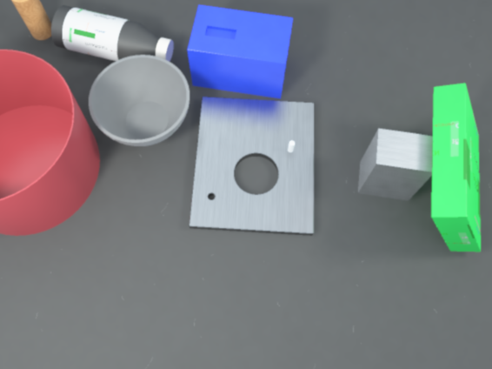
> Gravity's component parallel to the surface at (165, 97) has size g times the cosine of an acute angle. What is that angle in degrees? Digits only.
36
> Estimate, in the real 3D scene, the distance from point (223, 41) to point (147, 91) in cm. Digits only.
12
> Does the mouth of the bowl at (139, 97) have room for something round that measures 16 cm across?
No.
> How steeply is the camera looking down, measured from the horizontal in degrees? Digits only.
69
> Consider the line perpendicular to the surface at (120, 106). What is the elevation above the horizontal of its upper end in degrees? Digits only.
36
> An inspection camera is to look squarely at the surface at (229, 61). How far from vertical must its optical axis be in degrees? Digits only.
90
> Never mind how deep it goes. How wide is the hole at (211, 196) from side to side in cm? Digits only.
1
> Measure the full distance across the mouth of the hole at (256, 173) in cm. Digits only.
5
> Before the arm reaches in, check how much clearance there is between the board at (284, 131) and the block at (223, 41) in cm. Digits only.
1
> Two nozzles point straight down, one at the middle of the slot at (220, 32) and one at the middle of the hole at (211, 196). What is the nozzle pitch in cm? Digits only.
18
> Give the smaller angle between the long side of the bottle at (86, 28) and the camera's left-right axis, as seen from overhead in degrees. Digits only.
15
